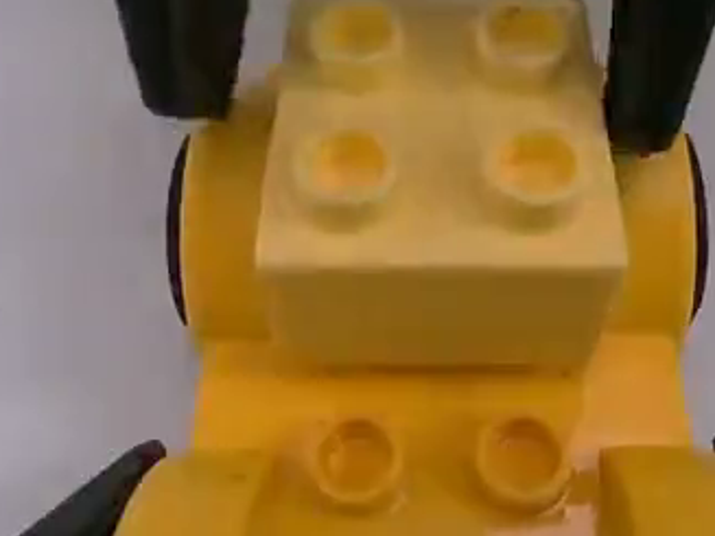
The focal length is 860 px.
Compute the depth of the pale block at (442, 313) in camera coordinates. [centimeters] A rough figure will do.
Around 8 centimeters

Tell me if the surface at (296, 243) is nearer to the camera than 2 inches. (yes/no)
No

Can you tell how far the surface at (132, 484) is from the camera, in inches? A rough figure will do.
Around 3 inches

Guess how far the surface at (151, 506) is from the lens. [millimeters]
Around 80 millimeters

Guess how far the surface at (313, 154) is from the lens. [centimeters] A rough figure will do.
Around 8 centimeters

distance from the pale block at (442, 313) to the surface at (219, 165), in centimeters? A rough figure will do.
Around 3 centimeters

